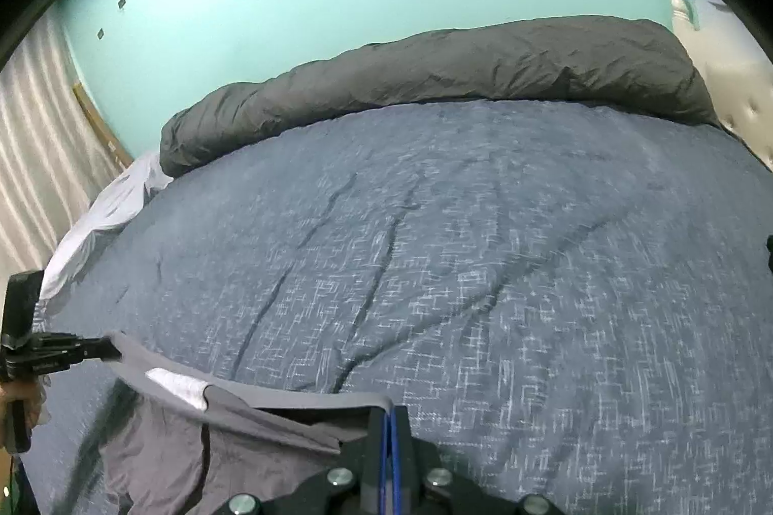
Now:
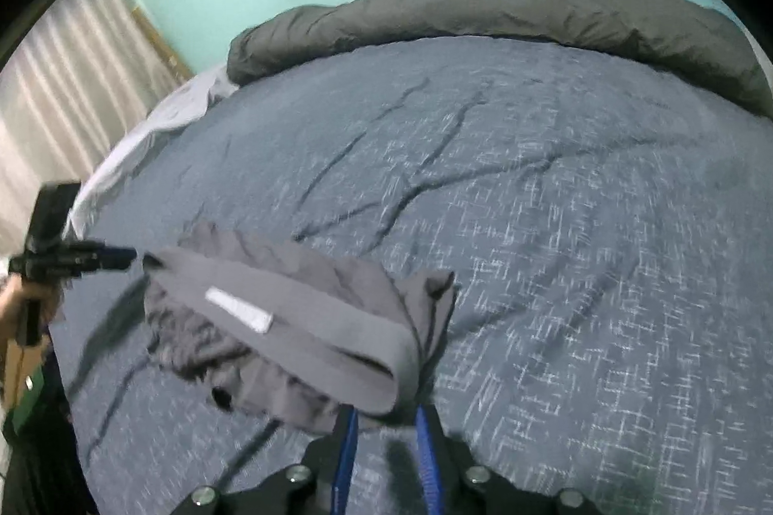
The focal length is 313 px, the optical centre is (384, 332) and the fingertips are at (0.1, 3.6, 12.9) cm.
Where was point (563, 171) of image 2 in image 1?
[511, 306]
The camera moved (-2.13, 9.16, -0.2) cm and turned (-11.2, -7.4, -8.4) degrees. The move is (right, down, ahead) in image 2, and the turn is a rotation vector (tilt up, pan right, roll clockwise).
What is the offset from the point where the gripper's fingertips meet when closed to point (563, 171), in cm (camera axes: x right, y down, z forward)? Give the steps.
Match in image 1: (511, 306)
Lens distortion: too large to triangulate
Depth ~ 20.9 cm
Right of the camera ~ 15.4 cm
Down from the camera ~ -13.8 cm
Offset = (right, down, depth) - fingertips = (15.4, -13.8, 20.9) - (0.1, 3.6, 12.9) = (15.3, -17.4, 8.0) cm
Is that point where the fingertips would close? no
